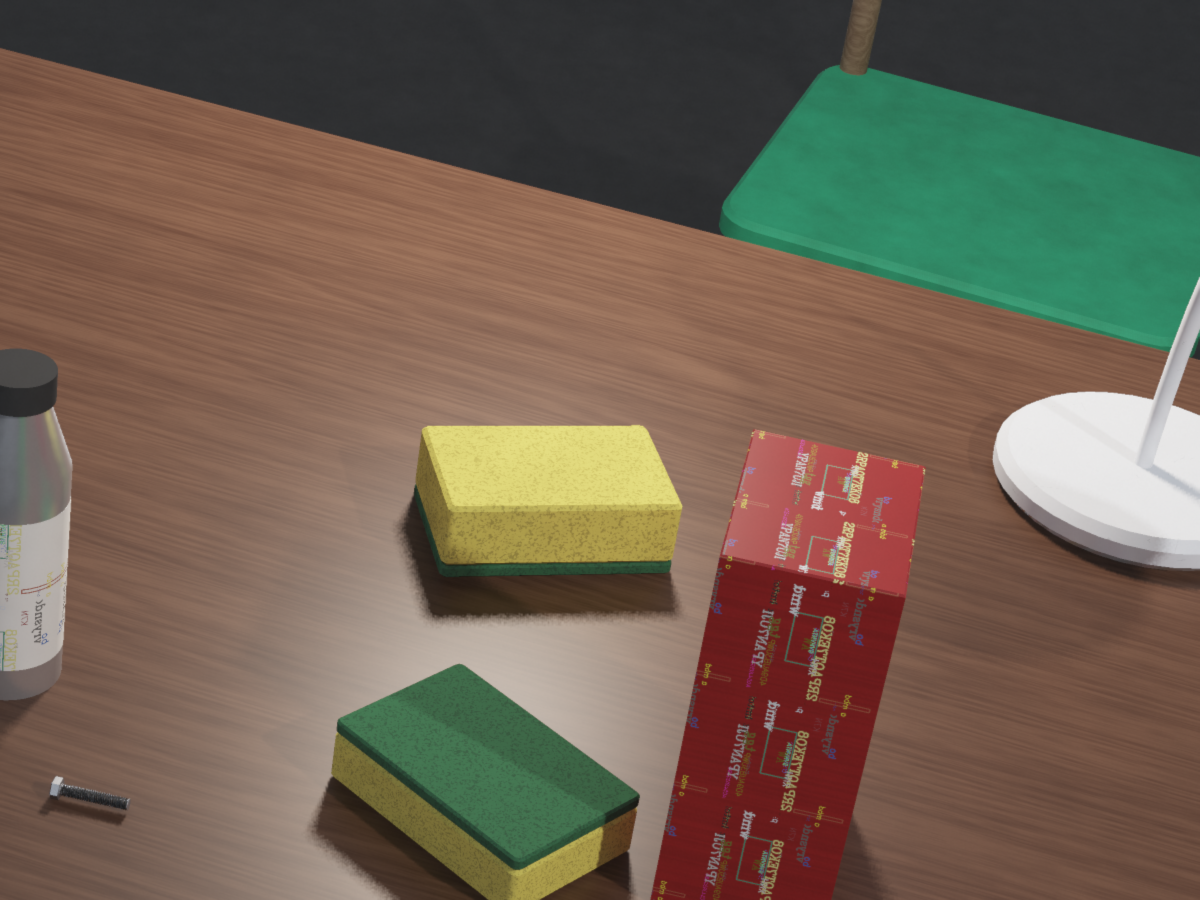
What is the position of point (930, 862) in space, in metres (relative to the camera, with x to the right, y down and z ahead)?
(0.134, 0.168, 1.129)

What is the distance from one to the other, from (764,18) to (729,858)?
3.149 metres

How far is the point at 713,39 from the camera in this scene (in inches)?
157.87

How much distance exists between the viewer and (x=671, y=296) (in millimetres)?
1511

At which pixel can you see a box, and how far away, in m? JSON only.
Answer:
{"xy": [789, 672], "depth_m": 1.017}

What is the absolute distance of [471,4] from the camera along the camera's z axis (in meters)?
3.990

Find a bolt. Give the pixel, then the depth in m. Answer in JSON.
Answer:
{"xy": [86, 795], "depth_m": 1.080}

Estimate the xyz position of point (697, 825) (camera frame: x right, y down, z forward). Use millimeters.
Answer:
(37, 143, 1059)

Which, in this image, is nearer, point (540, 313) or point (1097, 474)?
point (1097, 474)

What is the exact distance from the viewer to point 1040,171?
266.3cm

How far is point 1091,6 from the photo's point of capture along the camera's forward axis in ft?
14.245

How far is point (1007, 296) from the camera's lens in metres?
2.432

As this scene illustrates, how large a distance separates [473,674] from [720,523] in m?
0.218

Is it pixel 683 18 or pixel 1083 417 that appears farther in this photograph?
pixel 683 18

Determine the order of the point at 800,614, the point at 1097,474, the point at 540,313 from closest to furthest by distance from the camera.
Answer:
the point at 800,614, the point at 1097,474, the point at 540,313

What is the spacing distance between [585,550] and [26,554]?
275mm

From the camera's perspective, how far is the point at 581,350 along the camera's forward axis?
1.446 m

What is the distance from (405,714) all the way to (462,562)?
0.146 metres

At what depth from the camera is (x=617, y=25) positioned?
13.131 ft
